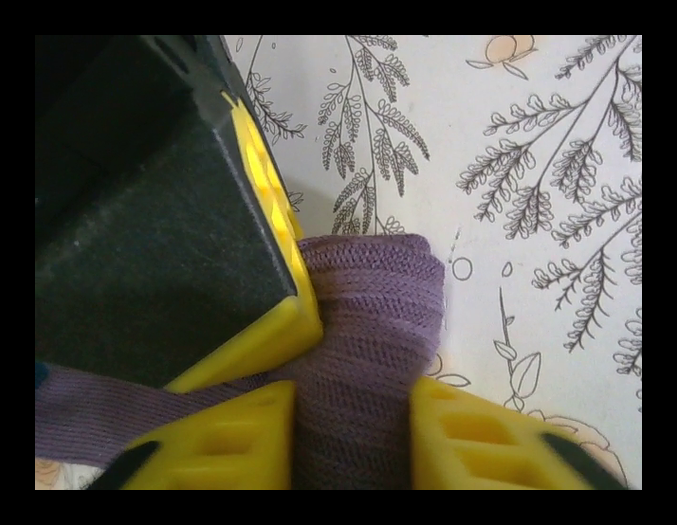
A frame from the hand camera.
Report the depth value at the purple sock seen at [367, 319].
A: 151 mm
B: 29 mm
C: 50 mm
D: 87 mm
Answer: D
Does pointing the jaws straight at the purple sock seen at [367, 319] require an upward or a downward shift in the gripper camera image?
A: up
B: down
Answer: A
